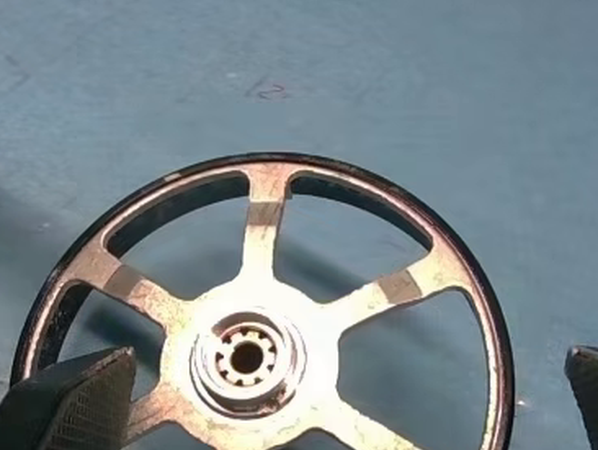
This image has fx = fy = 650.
| sensor-to-point at 352,419 distance (metres) | 0.097 |
| sensor-to-point at 74,419 distance (metres) | 0.076 |
| estimated depth of the point at 53,187 (metres) | 0.157 |
| the spoked rotor at 265,403 camera depth (metres) | 0.100 |
| depth of the point at 26,408 (metres) | 0.073 |
| depth reading for the point at 343,413 (metres) | 0.097 |
